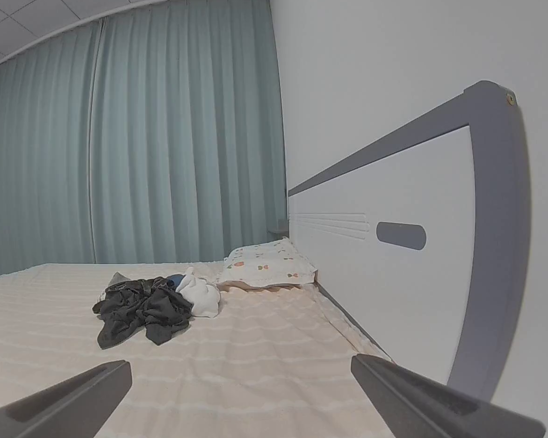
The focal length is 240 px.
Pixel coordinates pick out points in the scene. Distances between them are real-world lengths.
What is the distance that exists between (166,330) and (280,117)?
1.823 meters

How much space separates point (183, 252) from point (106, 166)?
1.043 meters

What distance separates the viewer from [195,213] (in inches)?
74.26

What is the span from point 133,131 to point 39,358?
194.2cm

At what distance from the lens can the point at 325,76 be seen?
797mm

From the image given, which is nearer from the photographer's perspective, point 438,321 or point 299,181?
point 438,321

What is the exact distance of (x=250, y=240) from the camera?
6.619ft

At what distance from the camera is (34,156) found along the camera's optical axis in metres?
1.679

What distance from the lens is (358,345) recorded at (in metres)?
0.510

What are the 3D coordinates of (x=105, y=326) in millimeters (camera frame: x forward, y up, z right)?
(550, -309, -479)

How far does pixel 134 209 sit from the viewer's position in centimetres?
183.3

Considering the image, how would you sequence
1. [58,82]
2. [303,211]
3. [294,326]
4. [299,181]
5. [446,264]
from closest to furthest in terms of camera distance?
[446,264]
[294,326]
[303,211]
[299,181]
[58,82]

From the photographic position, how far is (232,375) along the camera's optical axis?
1.364ft

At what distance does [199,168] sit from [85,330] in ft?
5.104

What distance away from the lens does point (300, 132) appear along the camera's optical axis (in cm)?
129.7

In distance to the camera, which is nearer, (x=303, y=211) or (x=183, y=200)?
(x=303, y=211)

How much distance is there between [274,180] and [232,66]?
3.505ft

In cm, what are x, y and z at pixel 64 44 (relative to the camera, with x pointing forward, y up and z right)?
(167.5, 196.7, -211.3)

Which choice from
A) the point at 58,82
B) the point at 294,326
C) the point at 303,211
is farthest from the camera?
the point at 58,82

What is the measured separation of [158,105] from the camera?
6.012ft

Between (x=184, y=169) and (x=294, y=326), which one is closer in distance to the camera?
(x=294, y=326)

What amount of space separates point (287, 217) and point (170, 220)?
96.2 cm

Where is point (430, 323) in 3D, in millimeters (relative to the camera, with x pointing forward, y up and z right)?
(321, -151, 244)
